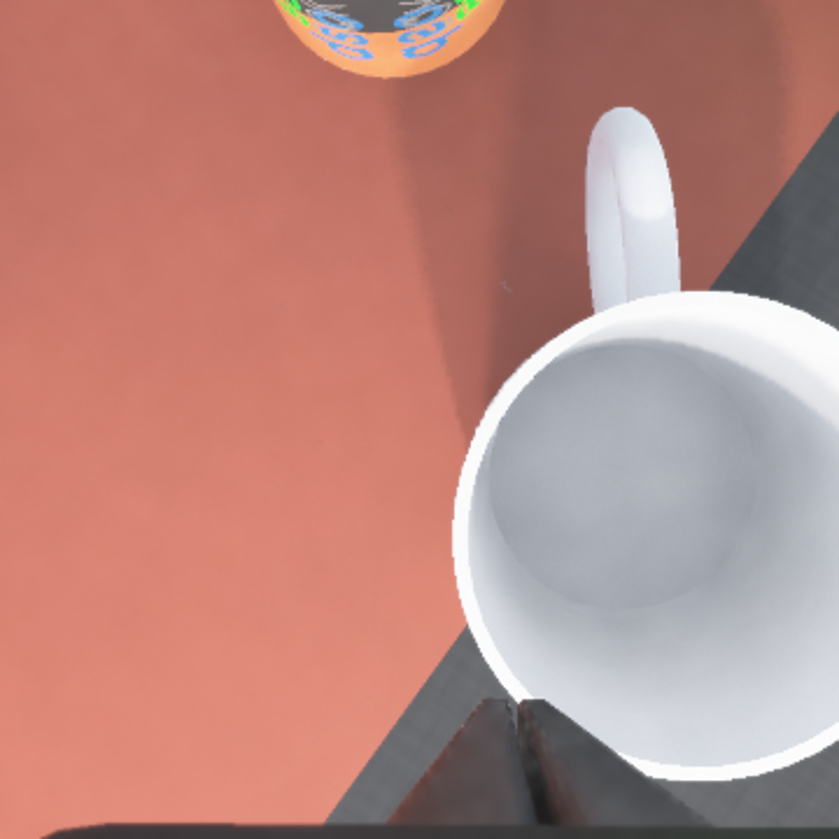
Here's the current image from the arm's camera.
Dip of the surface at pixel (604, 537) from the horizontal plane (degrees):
0
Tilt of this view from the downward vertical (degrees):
5
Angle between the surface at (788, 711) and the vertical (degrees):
0
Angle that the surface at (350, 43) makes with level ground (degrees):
90
